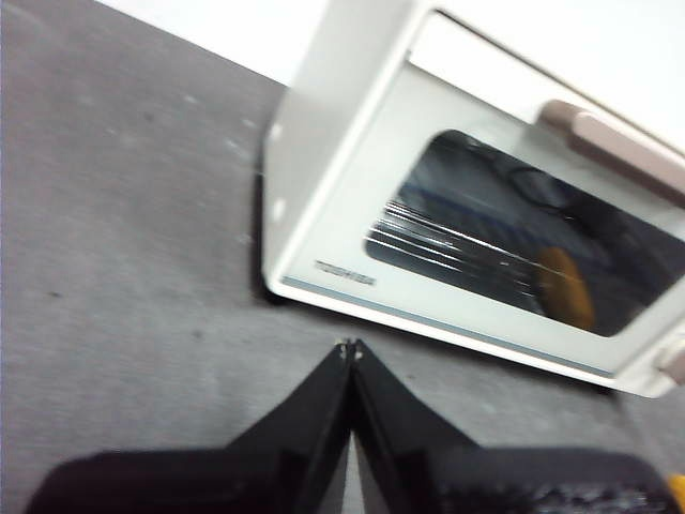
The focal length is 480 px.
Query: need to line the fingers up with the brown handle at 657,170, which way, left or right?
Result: Right, as far as I can tell.
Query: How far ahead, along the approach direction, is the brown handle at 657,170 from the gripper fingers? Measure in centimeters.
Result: Approximately 13.2 cm.
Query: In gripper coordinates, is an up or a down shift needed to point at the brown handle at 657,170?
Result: Go up.
